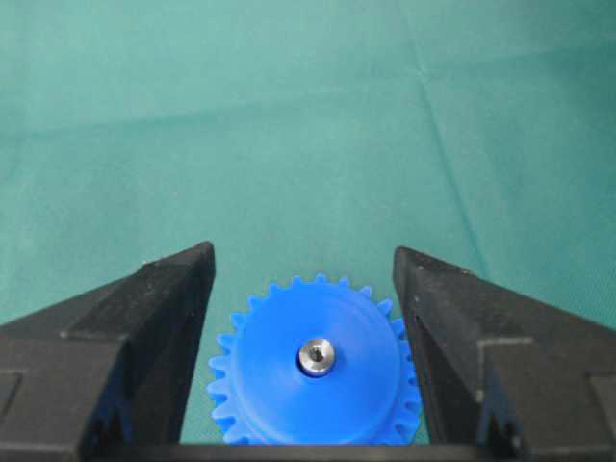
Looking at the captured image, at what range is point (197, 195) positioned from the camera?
11.92 inches

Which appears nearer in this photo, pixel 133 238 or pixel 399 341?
pixel 399 341

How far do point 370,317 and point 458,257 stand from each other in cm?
7.7

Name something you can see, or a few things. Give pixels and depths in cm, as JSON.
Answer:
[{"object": "medium gear", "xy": [318, 379], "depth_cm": 21.0}, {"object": "shaft", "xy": [316, 354], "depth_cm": 21.3}]

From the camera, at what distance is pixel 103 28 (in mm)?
364

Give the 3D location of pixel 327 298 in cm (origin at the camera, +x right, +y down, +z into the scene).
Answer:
(0.8, 2.1, 22.5)

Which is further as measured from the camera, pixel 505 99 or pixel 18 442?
pixel 505 99

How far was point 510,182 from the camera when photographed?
29.8 cm

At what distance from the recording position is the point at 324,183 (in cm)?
30.3

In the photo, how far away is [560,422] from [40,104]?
32.5 centimetres

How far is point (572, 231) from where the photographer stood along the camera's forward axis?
0.929ft

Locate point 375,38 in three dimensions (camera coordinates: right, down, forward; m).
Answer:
(0.040, -0.112, 0.349)

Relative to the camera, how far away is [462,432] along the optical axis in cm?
11.5

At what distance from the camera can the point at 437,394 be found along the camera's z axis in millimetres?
130

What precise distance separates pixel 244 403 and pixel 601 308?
0.517 ft

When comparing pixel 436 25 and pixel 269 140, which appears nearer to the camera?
pixel 269 140

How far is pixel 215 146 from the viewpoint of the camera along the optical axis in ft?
1.041

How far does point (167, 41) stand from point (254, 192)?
118 millimetres
